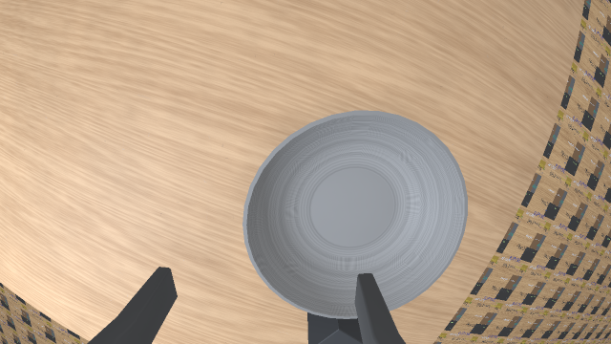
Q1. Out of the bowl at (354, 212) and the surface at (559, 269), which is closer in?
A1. The bowl at (354, 212).

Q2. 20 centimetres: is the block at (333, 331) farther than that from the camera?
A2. Yes.

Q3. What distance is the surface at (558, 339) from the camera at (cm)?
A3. 125.9 centimetres.

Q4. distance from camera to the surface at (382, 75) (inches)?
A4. 9.3 inches.

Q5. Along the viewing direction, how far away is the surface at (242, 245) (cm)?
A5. 27.7 centimetres.

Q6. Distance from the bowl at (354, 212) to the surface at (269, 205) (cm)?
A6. 7.6 centimetres.

